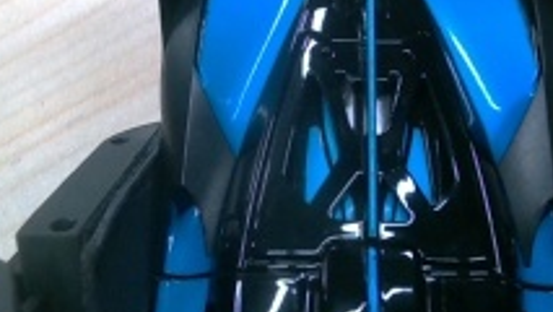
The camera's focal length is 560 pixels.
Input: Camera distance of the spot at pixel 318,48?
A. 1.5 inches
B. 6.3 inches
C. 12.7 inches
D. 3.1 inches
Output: D
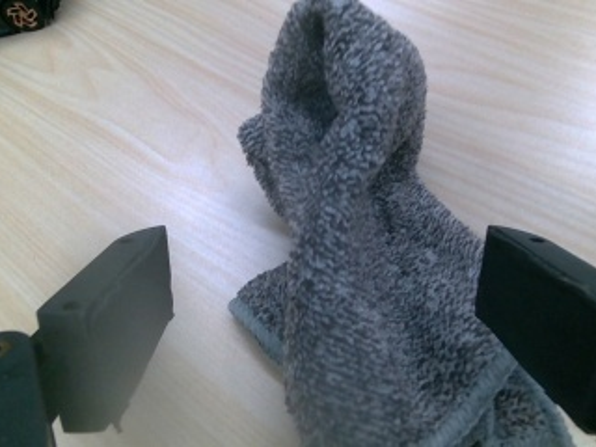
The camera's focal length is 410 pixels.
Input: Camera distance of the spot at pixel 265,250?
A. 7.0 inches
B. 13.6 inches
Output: A
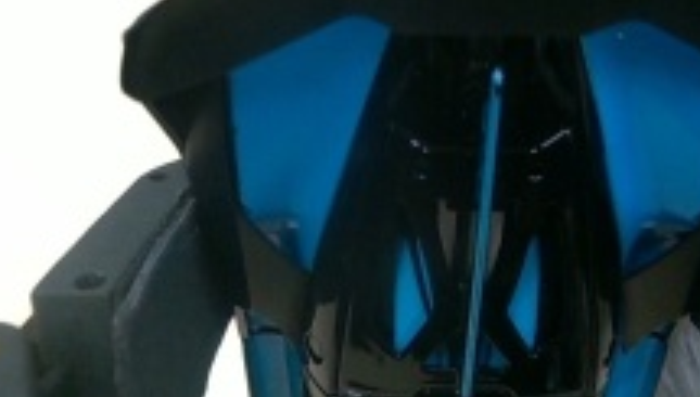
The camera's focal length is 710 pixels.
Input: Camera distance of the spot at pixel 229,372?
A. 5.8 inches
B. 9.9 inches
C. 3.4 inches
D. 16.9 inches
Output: B
